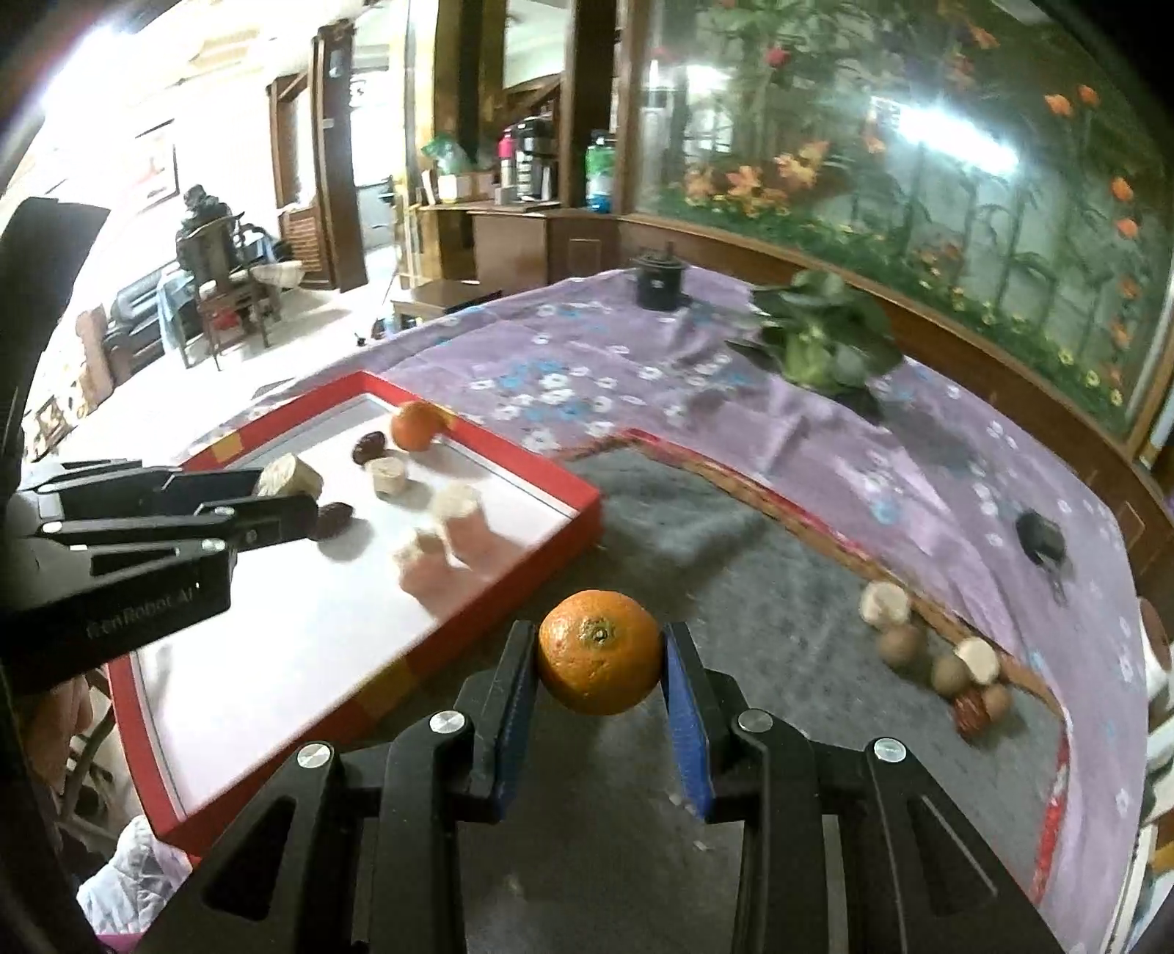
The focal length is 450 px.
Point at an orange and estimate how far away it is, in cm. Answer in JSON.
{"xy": [601, 651], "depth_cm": 10.4}
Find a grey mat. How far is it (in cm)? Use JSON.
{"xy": [771, 586], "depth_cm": 22.4}
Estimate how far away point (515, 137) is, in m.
1.350
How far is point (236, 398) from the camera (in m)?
1.773
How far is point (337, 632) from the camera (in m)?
0.182
